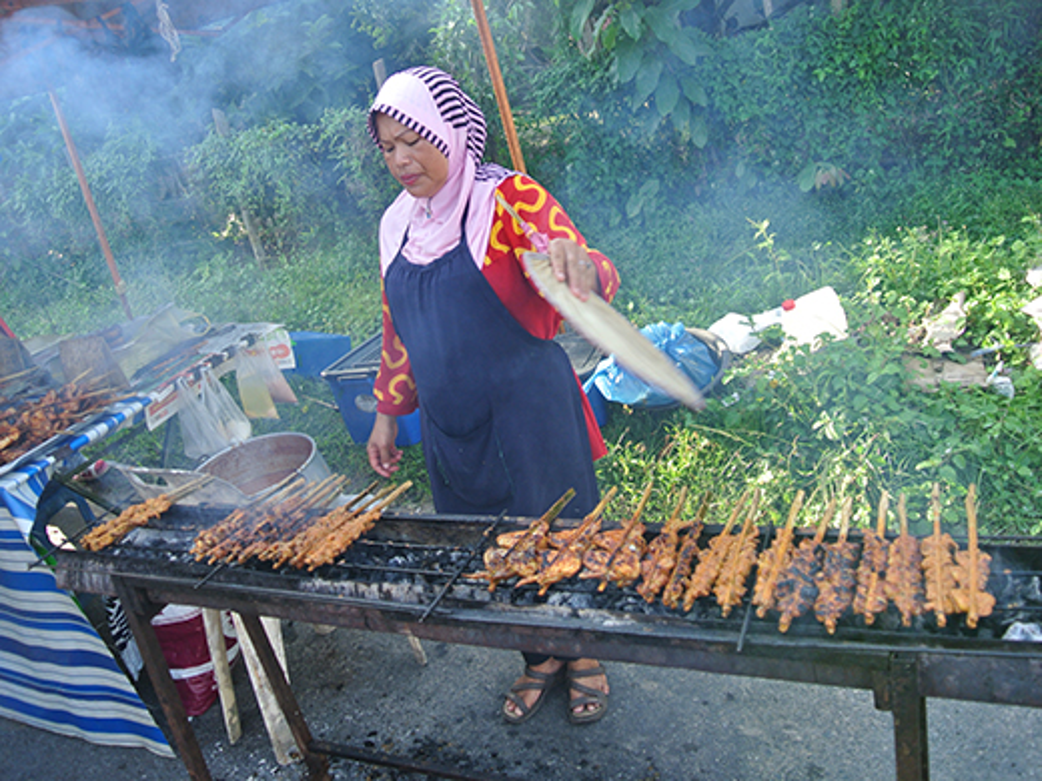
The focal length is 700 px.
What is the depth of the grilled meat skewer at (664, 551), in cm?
219.4
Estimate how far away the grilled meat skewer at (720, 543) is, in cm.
207.8
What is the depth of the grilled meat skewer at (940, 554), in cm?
188.4
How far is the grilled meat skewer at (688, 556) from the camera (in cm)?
212.9
